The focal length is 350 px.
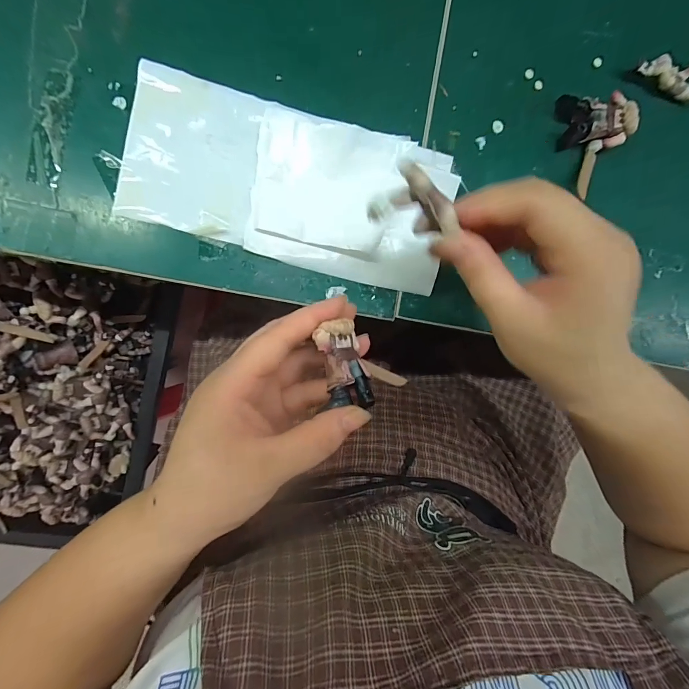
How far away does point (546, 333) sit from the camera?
166 mm

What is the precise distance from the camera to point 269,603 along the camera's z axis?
0.18 m

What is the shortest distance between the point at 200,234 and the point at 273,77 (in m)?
0.12

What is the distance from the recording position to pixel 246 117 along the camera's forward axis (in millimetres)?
229

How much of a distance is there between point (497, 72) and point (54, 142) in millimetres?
308

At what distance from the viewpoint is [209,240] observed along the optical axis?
23.2 cm

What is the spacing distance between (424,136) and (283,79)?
0.346ft

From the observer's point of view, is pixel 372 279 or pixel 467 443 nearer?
pixel 372 279

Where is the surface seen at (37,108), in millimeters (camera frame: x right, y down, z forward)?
(-188, -144, 212)

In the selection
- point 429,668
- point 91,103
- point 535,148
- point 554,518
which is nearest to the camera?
point 429,668

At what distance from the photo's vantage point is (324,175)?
0.762 feet

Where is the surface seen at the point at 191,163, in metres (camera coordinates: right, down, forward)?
(-0.100, -0.119, 0.228)

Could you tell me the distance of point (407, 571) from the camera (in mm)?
211

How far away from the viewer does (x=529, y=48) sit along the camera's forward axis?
10.45 inches

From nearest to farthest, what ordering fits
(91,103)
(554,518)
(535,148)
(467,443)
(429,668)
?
(429,668) → (91,103) → (535,148) → (467,443) → (554,518)

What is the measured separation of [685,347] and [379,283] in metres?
0.27

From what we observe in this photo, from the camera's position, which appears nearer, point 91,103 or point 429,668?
point 429,668

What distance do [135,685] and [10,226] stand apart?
0.26 m

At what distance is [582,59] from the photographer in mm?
272

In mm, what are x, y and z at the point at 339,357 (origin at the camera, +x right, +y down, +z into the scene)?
(-3, 7, 192)

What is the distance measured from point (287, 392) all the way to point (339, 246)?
104mm

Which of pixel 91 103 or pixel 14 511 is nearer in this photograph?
pixel 91 103

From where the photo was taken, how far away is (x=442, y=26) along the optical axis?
0.823 ft
